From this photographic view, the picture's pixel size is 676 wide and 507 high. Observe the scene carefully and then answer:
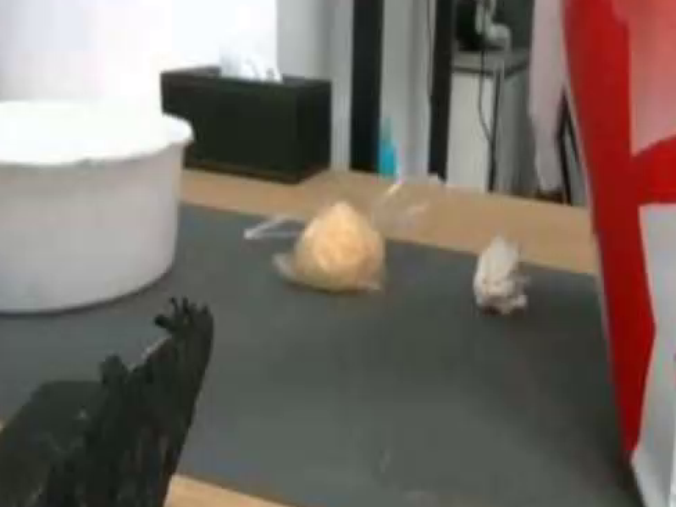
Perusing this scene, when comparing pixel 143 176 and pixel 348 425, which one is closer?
pixel 348 425

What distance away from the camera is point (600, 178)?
1.186 feet

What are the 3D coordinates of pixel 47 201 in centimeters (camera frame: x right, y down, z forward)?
(-20.1, -2.6, 51.4)

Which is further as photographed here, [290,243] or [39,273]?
[290,243]

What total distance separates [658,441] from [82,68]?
1066 mm

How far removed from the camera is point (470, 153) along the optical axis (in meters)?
2.013

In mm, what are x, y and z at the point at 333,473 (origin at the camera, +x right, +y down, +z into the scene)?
(-2, 93, 379)

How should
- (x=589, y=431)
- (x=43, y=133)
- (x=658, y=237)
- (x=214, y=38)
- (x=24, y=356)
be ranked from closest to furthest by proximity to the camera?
(x=658, y=237)
(x=589, y=431)
(x=24, y=356)
(x=43, y=133)
(x=214, y=38)

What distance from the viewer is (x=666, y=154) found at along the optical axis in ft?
1.014

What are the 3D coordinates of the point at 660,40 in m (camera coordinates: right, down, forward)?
(0.157, -0.078, 0.314)

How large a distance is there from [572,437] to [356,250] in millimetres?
245

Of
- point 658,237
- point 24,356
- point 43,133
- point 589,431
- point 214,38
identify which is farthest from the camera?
point 214,38

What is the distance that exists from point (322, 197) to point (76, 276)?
15.22 inches

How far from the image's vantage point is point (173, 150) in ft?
1.880

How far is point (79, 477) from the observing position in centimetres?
8.8

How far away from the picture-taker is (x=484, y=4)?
2.336 metres

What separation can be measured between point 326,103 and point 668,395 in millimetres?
735

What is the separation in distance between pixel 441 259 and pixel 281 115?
0.322 meters

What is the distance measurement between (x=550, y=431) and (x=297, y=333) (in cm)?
20.9

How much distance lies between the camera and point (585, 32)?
366 mm

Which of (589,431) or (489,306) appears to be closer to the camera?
(589,431)

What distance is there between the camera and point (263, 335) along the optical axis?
0.528 m

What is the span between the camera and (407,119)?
4.884 feet
